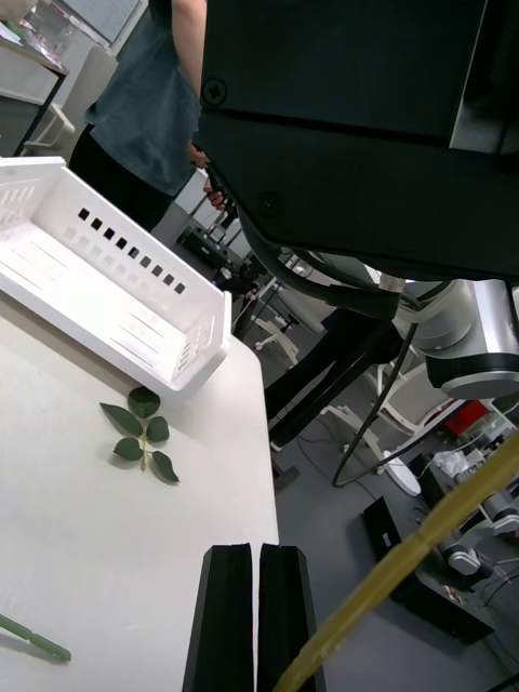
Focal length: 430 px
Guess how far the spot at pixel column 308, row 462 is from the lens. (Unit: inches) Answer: about 106.4 inches
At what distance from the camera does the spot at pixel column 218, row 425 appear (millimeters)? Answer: about 655 millimeters
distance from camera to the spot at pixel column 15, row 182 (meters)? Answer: about 0.570 meters
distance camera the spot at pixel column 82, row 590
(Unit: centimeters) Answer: about 32.2 centimeters
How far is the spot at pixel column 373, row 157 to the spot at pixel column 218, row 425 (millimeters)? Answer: about 608 millimeters
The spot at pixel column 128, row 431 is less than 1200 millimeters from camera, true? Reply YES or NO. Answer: YES
